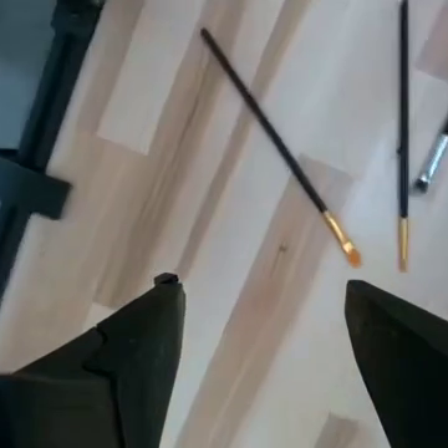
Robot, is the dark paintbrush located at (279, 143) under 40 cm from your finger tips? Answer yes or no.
Yes

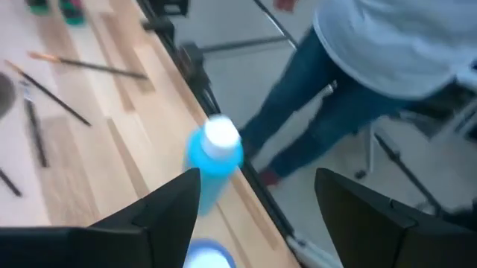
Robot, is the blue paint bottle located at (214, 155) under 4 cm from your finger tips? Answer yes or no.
No

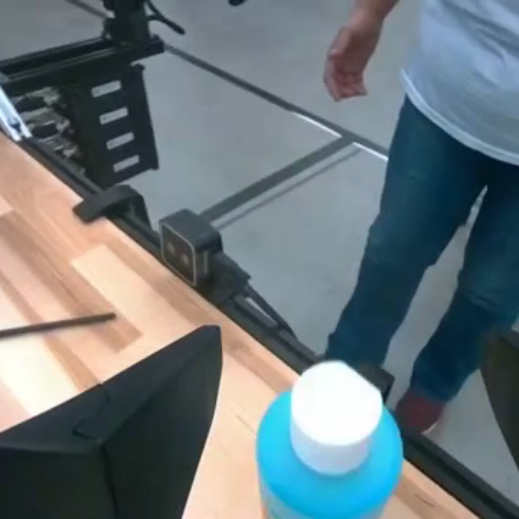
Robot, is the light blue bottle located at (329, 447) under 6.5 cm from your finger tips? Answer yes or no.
Yes

